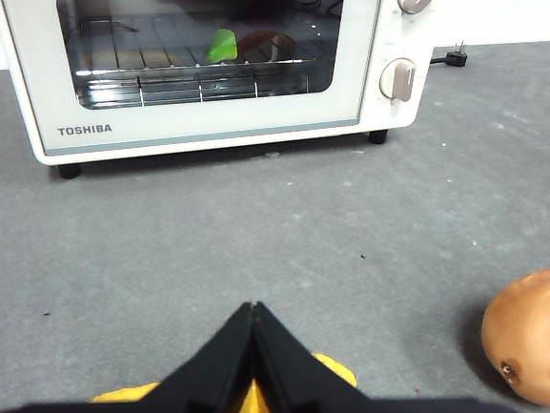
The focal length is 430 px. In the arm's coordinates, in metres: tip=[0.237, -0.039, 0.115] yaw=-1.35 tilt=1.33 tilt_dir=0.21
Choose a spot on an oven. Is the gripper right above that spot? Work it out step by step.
Oven: pixel (208, 134)
Where the gripper would land: below the picture
Offset right in the picture ≈ -0.039 m
Offset up in the picture ≈ 0.292 m
Picture right, in the arm's axes = (cos(yaw), sin(yaw)) = (cos(-1.35), sin(-1.35)) = (0.219, -0.976)
Picture up, in the arm's axes = (-sin(yaw), cos(yaw)) = (0.976, 0.219)
Move = offset right · picture right + offset up · picture up = -0.039 · (0.219, -0.976) + 0.292 · (0.976, 0.219) = (0.276, 0.102) m
Goal = tip + move = (0.237, -0.039) + (0.276, 0.102) = (0.513, 0.063) m
Distance to move = √(0.276² + 0.102²) = 0.294 m
Lined up (within 0.02 m)? 0.294 ≥ 0.02, so no
